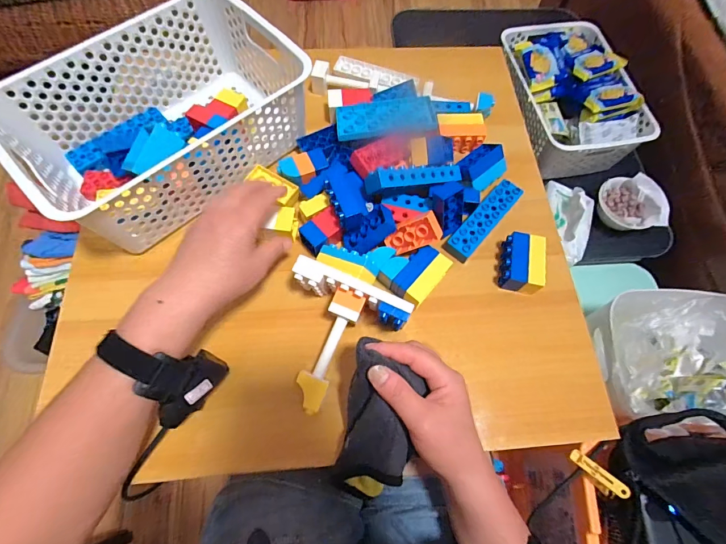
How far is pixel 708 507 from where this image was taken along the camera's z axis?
369 mm

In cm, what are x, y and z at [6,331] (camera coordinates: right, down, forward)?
(-85.8, 14.5, 89.7)

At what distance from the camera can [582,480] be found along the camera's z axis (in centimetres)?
39.1

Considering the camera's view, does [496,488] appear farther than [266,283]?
No

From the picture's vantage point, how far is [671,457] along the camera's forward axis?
1.259 ft

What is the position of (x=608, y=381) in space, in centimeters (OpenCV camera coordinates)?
(32.2, 14.4, 47.7)

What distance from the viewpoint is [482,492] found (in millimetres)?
306

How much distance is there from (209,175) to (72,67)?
0.201m

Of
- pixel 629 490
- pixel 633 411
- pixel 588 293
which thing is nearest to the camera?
pixel 629 490

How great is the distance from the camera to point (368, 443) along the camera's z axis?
1.083 feet

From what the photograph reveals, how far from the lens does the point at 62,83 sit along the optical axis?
16.95 inches

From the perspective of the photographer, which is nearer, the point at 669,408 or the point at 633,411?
the point at 633,411

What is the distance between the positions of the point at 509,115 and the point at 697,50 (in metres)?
0.439

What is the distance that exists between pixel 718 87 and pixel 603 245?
1.058 feet

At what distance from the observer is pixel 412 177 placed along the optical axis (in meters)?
0.427

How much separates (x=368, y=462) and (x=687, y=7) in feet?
3.112

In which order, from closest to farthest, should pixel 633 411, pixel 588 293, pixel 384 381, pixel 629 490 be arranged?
pixel 384 381, pixel 629 490, pixel 633 411, pixel 588 293

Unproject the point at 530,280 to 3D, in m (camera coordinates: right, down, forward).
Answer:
(0.191, 0.010, 0.415)

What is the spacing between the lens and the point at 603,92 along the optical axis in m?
0.658

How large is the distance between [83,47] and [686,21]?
95.9 centimetres

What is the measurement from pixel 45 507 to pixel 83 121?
431 mm

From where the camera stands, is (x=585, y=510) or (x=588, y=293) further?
(x=588, y=293)

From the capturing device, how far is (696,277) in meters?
0.743
